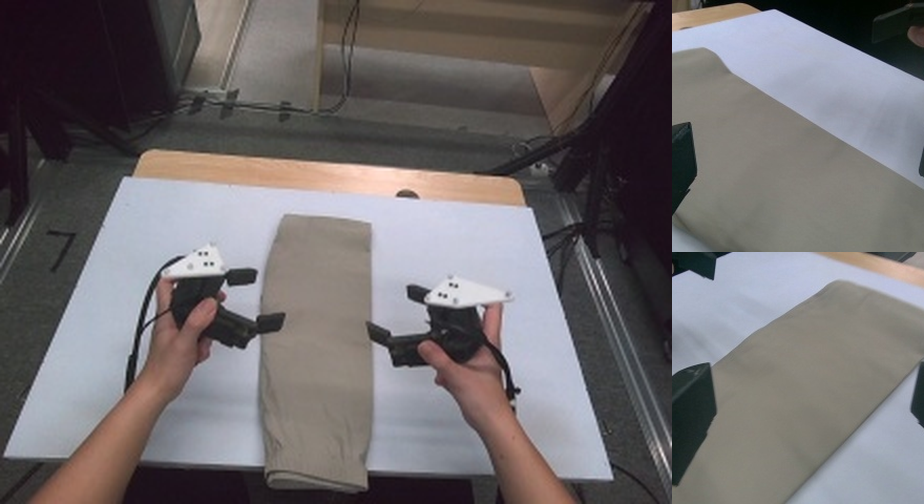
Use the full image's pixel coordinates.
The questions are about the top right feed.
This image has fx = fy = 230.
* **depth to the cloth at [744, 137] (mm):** 240
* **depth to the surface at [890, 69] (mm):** 492
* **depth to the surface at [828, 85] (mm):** 378
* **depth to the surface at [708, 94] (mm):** 271
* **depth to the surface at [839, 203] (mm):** 219
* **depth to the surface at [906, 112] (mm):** 387
